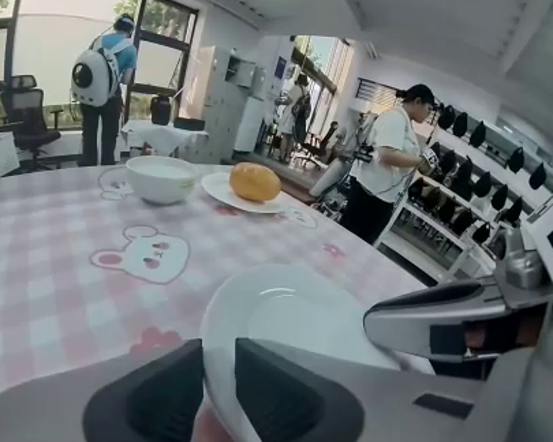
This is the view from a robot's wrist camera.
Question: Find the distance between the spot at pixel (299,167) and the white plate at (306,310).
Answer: ~4.65 meters

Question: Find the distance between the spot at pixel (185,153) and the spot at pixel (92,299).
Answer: ~3.35 meters

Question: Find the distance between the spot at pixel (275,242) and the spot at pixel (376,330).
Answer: ~0.15 meters

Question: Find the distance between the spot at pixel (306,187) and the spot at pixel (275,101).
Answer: ~2.59 meters

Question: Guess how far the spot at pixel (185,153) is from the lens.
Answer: ~2.98 meters

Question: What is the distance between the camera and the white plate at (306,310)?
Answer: ~0.15 meters

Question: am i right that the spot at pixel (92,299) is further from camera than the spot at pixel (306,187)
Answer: no

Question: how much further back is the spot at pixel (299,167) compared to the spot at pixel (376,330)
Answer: ~4.46 meters

